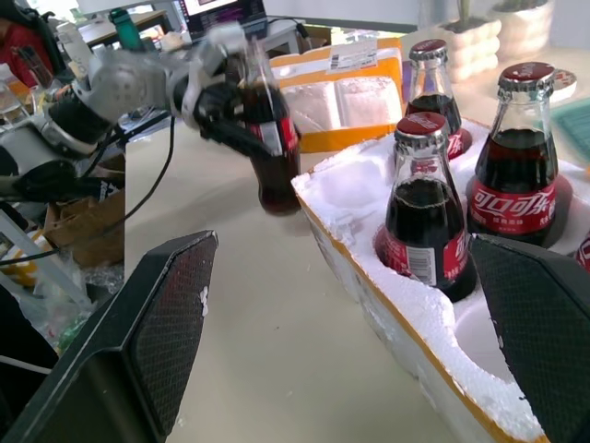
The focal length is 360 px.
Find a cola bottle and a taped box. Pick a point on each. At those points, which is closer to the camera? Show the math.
Cola bottle: at (420, 242), depth ~ 21.9 cm
Taped box: at (443, 341), depth ~ 18.6 cm
Depths: 18.6 < 21.9
Answer: taped box
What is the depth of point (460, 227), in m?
0.221
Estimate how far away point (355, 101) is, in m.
0.483
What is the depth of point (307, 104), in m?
0.501
